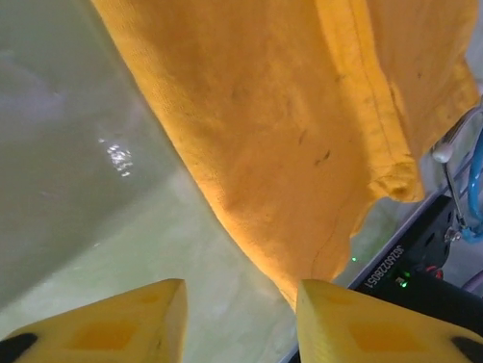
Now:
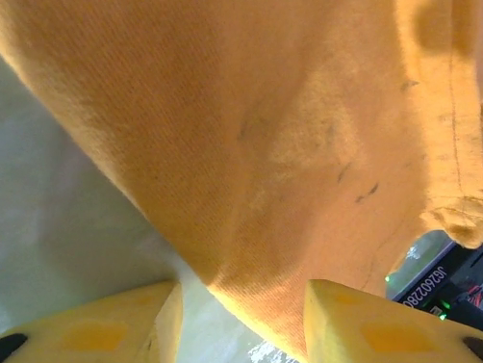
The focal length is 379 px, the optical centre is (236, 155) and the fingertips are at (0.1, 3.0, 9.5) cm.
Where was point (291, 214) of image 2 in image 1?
[269, 163]
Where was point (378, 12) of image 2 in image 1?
[311, 26]
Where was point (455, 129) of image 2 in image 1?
[377, 108]
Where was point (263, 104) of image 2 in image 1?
[243, 79]
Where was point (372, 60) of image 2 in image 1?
[311, 57]
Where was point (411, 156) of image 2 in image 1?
[351, 134]
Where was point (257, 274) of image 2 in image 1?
[250, 205]
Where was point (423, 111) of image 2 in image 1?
[354, 97]
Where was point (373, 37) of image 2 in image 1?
[309, 42]
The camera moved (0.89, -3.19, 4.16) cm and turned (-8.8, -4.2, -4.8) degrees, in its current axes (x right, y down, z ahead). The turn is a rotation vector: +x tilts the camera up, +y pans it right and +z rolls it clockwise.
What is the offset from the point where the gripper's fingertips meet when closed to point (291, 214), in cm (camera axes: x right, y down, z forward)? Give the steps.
In image 1: (269, 163)
Lens distortion: small
With the camera's turn undone = (269, 163) rotated by (8.8, 4.2, 4.8) degrees = (299, 108)
Parallax in y = 108 - 214 = -106 px
Pixels from centre = 108 - 155 = -47 px
Depth = (focal length * move down - pixels from centre * move ahead) / parallax = (379 * (-3.19) - (-47) * 4.16) / (-106) = (-1209.01 - (-195.52)) / (-106) = -1013.49 / (-106) = 9.6 cm
Right of the camera = (x - centre x) * depth / focal length = (291 - 236) * 9.6 / 379 = 1.4 cm
Down from the camera = (y - centre y) * depth / focal length = (214 - 155) * 9.6 / 379 = 1.5 cm
From the fingertips = (right, down, depth) - fingertips = (1.4, 1.5, 9.6) - (0.1, 3.0, 9.5) = (1.3, -1.5, 0.1) cm
Would the fingertips close on that exact spot? maybe
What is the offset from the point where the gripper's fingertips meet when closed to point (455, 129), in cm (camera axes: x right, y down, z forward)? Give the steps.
In image 1: (377, 108)
Lens distortion: small
With the camera's turn undone = (377, 108) rotated by (8.8, 4.2, 4.8) degrees = (421, 59)
Parallax in y = 59 - 129 = -70 px
Pixels from centre = 59 - 155 = -96 px
Depth = (focal length * move down - pixels from centre * move ahead) / parallax = (379 * (-3.19) - (-96) * 4.16) / (-70) = (-1209.01 - (-399.36)) / (-70) = -809.65 / (-70) = 11.6 cm
Right of the camera = (x - centre x) * depth / focal length = (455 - 236) * 11.6 / 379 = 6.7 cm
Down from the camera = (y - centre y) * depth / focal length = (129 - 155) * 11.6 / 379 = -0.8 cm
From the fingertips = (right, down, depth) - fingertips = (6.7, -0.8, 11.6) - (0.1, 3.0, 9.5) = (6.6, -3.8, 2.1) cm
Would the fingertips close on that exact spot? no
